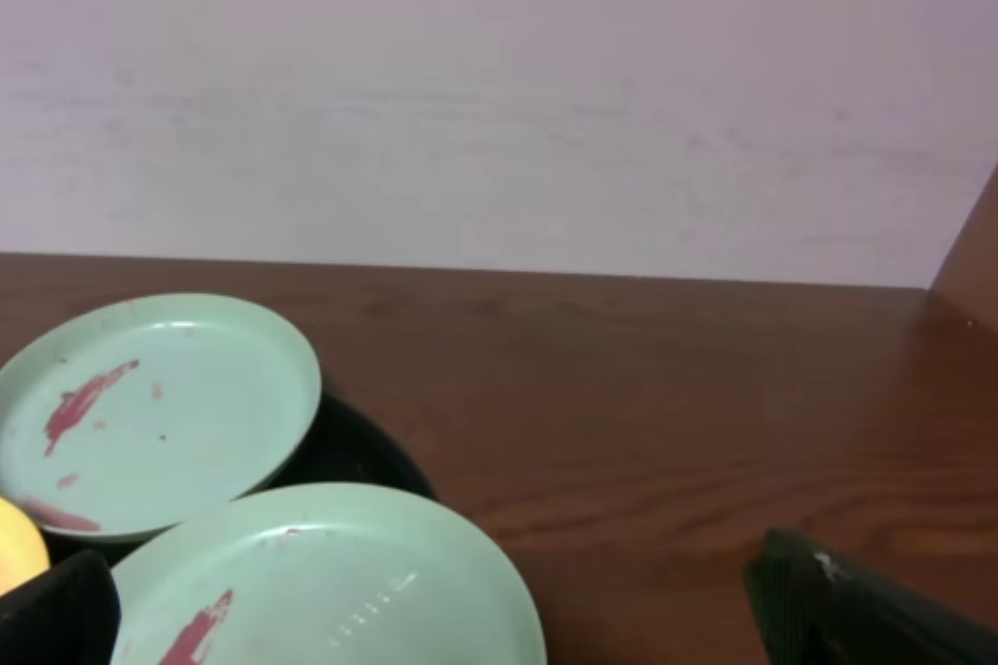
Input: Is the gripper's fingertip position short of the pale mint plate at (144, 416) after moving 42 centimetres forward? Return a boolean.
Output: false
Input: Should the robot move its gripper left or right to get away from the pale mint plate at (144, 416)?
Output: right
